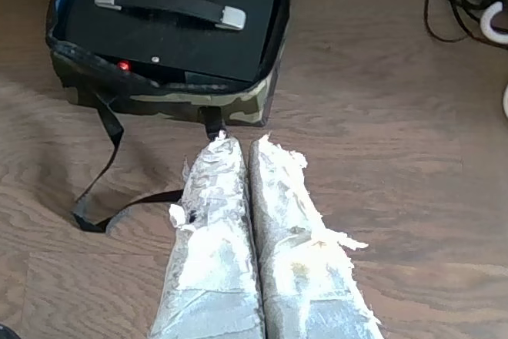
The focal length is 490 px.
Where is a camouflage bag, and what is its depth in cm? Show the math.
Location: (169, 96)
Edge pixels: (48, 11), (290, 16)
Size in the image = sqrt((290 - 48)**2 + (16 - 11)**2) = 242 px
True size ~ 30.7 cm
Depth = focal length * true size / size in the image = 490 * 30.7 / 242 = 62.2 cm
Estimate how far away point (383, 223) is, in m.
0.700
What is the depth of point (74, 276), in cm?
69.1
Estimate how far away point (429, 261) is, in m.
0.685
